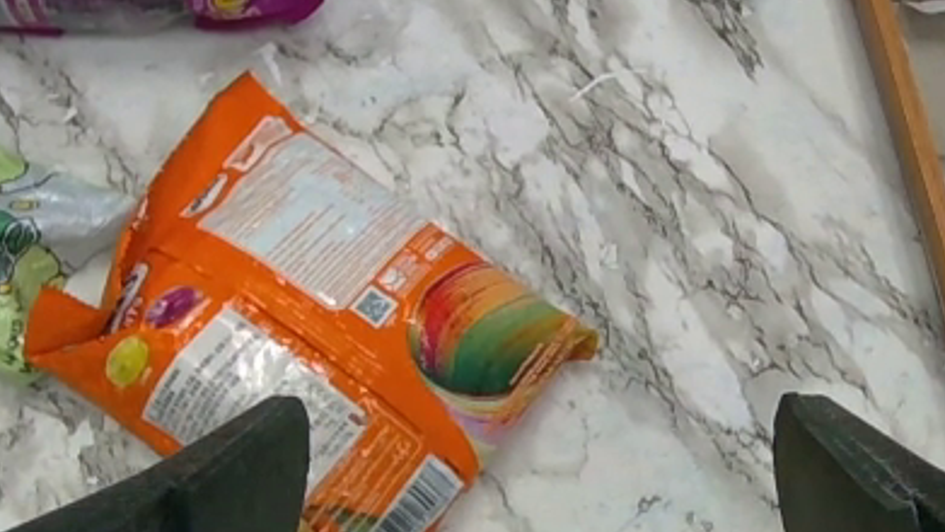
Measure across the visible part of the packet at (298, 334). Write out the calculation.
Real size ~ 14.4 cm
Opposite edges: (140, 203), (470, 477)
Size in pixels = sqrt((470 - 140)**2 + (477 - 203)**2) = 429 px
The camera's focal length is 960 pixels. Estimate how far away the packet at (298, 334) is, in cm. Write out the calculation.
Distance = focal length * real size / size in pixels = 960 * 14.4 / 429 = 32.2 cm
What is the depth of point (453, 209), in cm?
37.6
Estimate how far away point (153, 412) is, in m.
0.30
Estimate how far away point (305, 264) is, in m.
0.32
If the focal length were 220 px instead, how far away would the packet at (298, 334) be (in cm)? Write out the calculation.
Distance = focal length * real size / size in pixels = 220 * 14.4 / 429 = 7.4 cm
